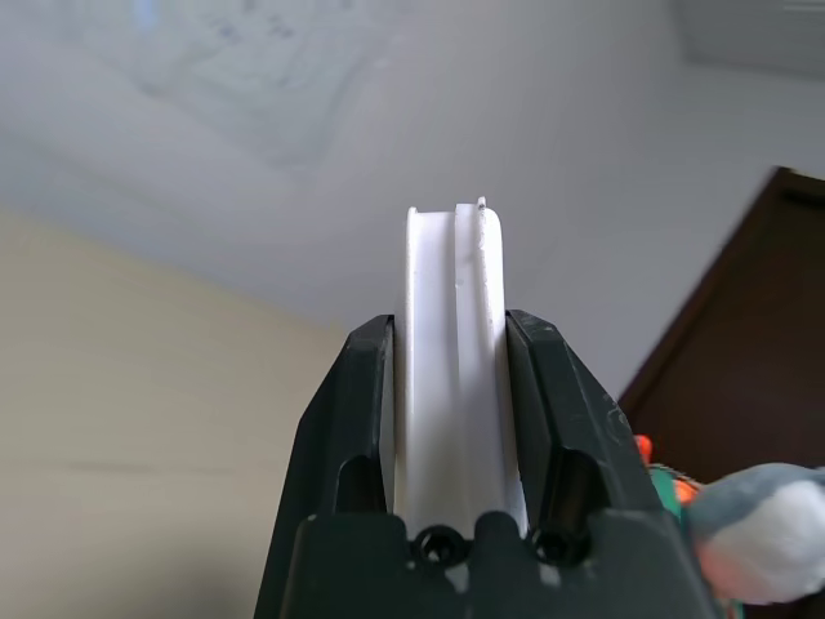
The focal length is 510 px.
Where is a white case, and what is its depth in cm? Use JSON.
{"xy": [453, 375], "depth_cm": 10.3}
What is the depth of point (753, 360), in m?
2.03
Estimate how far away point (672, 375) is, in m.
2.21
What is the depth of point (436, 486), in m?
0.10
